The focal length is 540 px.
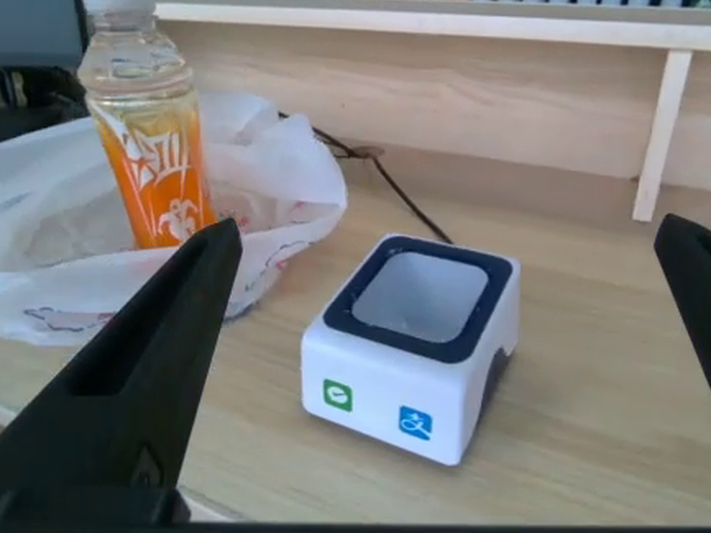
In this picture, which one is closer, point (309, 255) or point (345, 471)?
point (345, 471)

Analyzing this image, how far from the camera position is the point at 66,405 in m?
0.08

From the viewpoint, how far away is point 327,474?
0.945ft

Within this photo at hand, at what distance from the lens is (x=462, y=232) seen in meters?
0.50

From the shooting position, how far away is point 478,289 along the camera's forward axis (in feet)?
1.00

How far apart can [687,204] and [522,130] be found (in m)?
0.20

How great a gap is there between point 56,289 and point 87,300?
20 millimetres

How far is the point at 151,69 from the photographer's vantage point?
352 millimetres

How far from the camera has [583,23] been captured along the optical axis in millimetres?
444

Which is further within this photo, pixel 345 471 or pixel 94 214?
pixel 94 214

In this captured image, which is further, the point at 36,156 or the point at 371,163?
the point at 371,163

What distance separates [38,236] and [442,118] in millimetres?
452

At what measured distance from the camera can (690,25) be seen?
1.343 feet

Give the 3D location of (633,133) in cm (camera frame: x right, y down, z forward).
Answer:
(30.2, -14.5, 55.6)

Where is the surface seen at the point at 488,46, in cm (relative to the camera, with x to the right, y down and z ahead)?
(15.0, -24.8, 59.2)

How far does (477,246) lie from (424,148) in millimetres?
260

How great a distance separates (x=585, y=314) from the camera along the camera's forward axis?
38.3 cm

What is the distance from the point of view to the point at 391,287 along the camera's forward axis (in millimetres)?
317

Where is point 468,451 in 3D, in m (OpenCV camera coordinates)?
(0.062, 0.101, 0.290)

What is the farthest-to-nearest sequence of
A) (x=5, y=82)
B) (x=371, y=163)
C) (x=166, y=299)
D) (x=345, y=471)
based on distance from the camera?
(x=5, y=82) > (x=371, y=163) > (x=345, y=471) > (x=166, y=299)

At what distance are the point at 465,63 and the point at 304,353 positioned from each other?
452 millimetres

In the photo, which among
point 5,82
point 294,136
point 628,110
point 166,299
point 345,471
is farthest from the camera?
point 5,82

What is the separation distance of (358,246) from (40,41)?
21.48 inches
